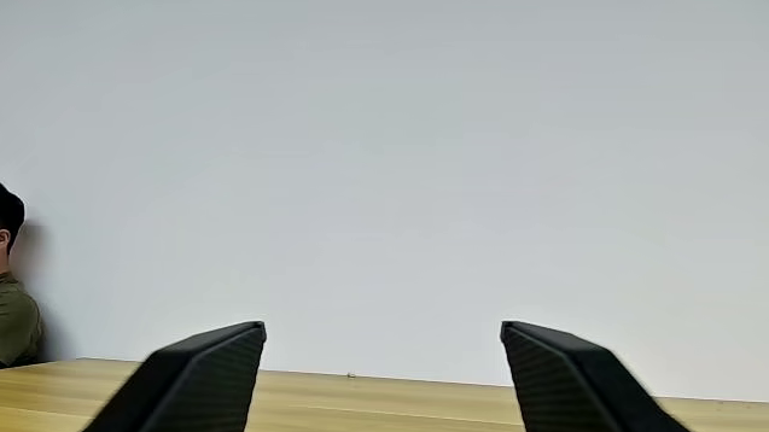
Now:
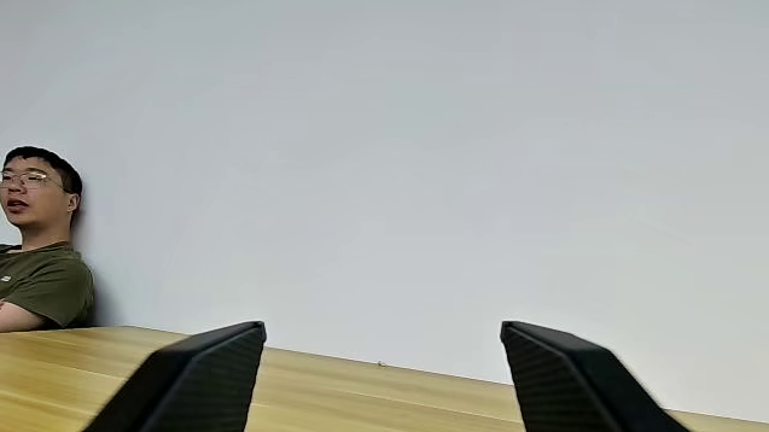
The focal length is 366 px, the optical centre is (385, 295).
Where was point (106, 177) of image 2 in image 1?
[51, 205]
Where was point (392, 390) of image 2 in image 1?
[361, 401]
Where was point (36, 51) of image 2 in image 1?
out of view
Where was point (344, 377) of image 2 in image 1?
[312, 392]
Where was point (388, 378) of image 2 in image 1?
[357, 389]
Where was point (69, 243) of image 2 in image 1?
[11, 274]
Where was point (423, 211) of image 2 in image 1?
[380, 221]
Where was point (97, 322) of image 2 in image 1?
[47, 358]
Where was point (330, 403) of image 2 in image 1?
[296, 421]
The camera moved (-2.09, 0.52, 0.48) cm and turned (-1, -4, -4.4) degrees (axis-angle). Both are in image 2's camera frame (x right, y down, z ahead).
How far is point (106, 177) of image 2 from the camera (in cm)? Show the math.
In image 1: (51, 205)
Lens distortion: small
Corrected for the turn = (51, 205) rotated by (1, 4, 4.4) degrees = (101, 180)
Disparity in x = 101 - 106 = -5 px, too small to triangulate
Estimated depth ~ 94.8 cm
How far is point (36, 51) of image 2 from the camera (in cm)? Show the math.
In image 1: out of view, so can't triangulate
Estimated depth ~ 99.2 cm
